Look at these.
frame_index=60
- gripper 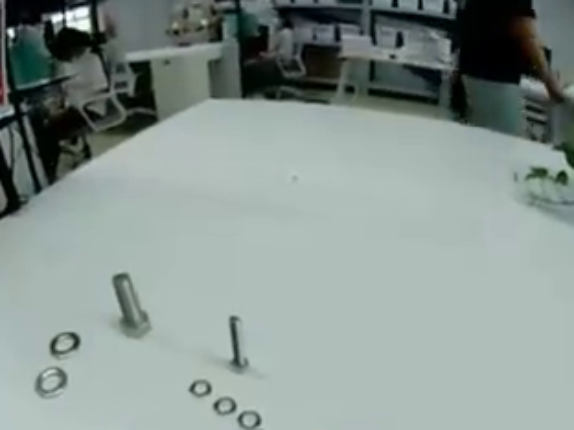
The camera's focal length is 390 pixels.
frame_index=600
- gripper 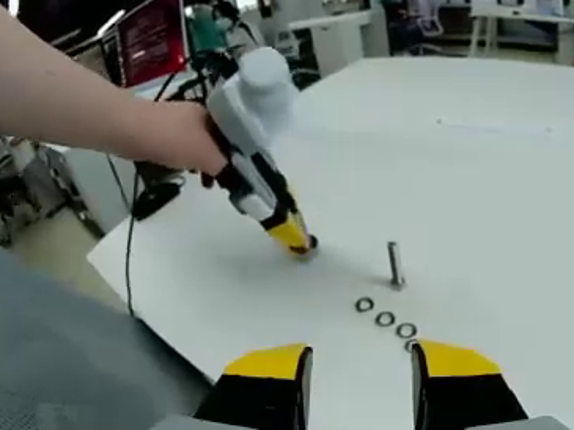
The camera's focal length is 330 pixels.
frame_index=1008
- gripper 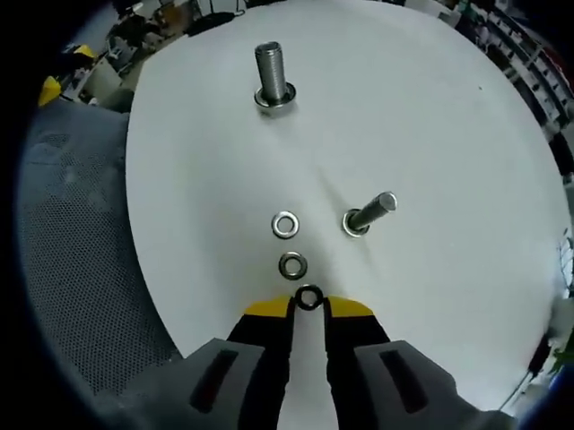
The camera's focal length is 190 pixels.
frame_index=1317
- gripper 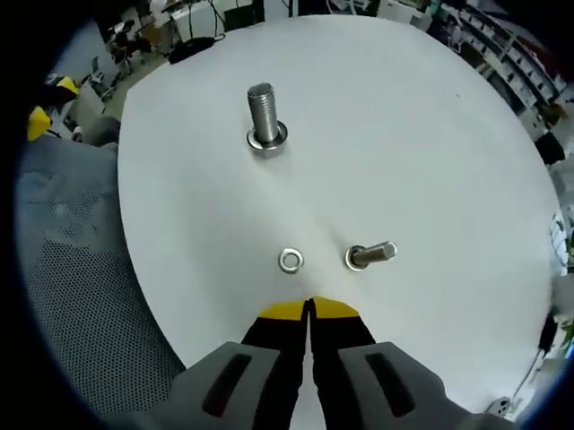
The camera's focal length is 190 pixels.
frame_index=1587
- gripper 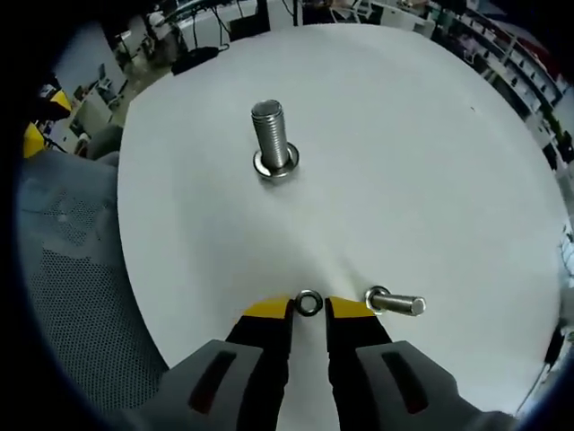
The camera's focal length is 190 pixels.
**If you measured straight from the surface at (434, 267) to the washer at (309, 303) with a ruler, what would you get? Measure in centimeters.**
11 cm

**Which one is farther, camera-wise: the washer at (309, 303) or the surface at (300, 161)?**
the surface at (300, 161)

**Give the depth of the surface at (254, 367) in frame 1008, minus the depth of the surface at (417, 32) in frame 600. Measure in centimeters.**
-336 cm

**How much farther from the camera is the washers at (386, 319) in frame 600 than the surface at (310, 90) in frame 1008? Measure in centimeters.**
14 cm

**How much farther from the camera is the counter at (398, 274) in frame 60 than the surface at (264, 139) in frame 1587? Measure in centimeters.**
34 cm

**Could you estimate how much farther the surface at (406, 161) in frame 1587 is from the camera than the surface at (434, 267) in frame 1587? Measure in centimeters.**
4 cm

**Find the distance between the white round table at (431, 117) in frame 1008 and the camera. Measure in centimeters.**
15 cm

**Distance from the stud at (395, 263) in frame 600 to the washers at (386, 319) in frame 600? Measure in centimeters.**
6 cm

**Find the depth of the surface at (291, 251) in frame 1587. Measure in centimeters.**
13 cm

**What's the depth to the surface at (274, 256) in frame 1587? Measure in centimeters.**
13 cm

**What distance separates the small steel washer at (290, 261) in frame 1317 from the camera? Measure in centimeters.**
14 cm

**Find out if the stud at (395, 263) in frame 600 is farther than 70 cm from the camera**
no

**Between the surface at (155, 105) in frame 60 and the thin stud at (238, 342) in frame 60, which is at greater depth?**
the surface at (155, 105) in frame 60

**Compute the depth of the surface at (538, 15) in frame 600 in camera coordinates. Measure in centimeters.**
178 cm

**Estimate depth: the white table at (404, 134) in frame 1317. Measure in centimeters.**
18 cm

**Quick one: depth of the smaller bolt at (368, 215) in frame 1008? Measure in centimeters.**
9 cm

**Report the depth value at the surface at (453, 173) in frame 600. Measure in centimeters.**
45 cm

